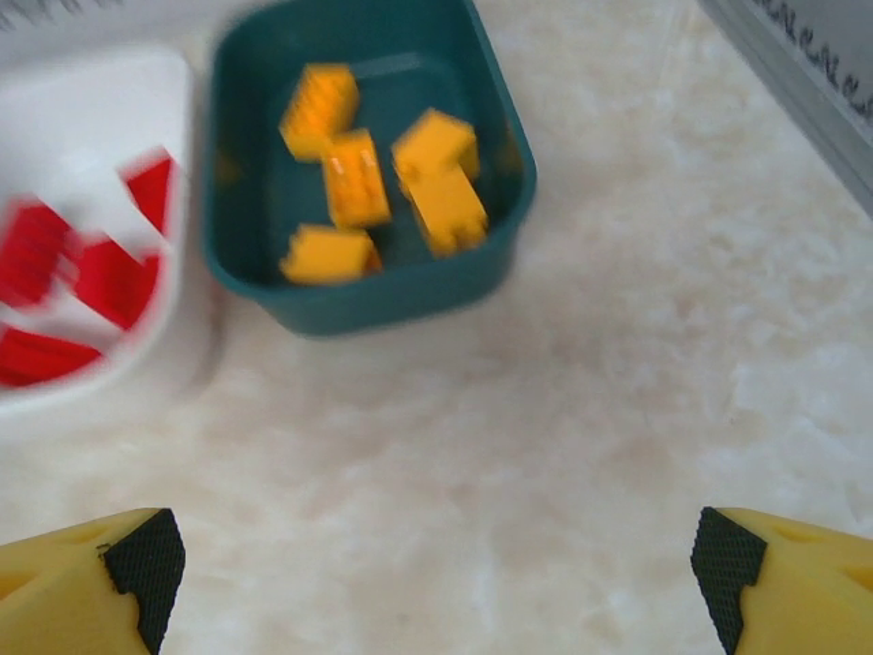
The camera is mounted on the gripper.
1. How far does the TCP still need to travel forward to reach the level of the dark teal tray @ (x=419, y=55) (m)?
0.367 meters.
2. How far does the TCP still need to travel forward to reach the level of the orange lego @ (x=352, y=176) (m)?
0.260 meters.
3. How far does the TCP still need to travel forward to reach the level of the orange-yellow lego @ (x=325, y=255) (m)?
0.204 meters.
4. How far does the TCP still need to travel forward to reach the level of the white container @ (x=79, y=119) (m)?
0.328 meters.
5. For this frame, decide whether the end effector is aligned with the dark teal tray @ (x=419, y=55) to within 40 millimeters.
no
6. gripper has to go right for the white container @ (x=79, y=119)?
no
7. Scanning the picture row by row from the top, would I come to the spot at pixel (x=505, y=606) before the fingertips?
No.
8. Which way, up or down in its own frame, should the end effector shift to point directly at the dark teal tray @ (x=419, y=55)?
Up.
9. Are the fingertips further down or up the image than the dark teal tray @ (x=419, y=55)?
Down.
